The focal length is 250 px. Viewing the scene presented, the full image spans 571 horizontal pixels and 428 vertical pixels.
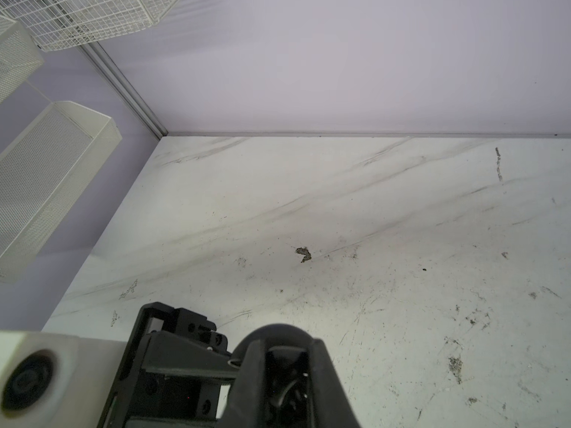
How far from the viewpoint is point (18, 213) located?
1.589ft

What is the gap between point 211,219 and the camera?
21.76 inches

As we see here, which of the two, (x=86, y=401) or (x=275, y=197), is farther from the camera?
(x=275, y=197)

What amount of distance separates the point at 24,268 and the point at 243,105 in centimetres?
51.8

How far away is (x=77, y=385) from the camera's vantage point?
0.420 ft

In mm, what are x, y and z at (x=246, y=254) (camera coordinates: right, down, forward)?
(-77, 73, 487)

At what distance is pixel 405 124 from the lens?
1.738 ft

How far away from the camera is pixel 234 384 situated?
72 mm

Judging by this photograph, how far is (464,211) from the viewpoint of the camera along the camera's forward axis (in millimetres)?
415

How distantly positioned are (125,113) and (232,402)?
824mm

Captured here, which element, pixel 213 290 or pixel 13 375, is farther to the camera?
pixel 213 290

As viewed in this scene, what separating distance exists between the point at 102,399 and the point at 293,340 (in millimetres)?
123

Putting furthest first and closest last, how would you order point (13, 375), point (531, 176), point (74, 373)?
point (531, 176), point (74, 373), point (13, 375)

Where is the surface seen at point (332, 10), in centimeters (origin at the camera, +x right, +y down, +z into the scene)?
(7.5, -30.7, 39.9)

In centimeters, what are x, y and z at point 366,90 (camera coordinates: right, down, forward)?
(15.9, -22.9, 49.3)

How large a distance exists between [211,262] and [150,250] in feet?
0.54

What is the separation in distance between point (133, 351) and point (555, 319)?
472mm

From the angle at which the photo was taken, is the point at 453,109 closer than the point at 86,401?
No

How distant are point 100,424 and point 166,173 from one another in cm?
61.5

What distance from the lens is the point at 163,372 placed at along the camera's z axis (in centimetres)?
14.2

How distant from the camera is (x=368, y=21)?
0.40 m

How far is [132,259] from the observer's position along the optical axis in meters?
0.56

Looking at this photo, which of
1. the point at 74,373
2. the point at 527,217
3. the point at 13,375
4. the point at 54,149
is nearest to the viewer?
the point at 13,375
